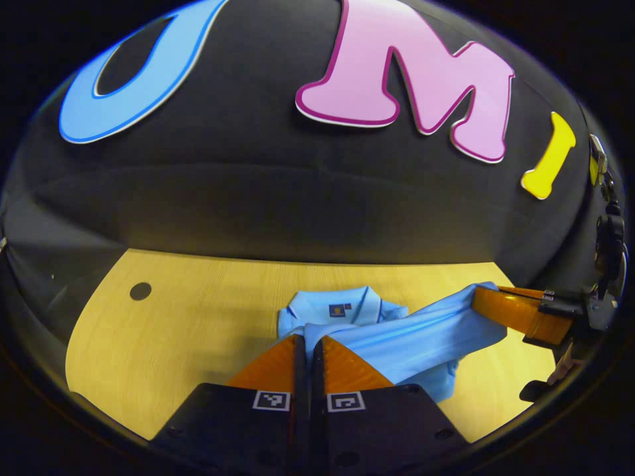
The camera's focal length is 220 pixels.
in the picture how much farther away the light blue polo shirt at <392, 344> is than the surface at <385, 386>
8.8 centimetres
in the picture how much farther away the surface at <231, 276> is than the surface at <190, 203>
11.6 centimetres
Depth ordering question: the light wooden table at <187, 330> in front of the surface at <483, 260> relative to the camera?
yes
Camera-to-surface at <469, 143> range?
20.7 centimetres
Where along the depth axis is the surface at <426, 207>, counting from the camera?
30.6 centimetres
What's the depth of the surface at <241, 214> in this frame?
29.8 centimetres
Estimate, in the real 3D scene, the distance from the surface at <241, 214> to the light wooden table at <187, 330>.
23.4 centimetres
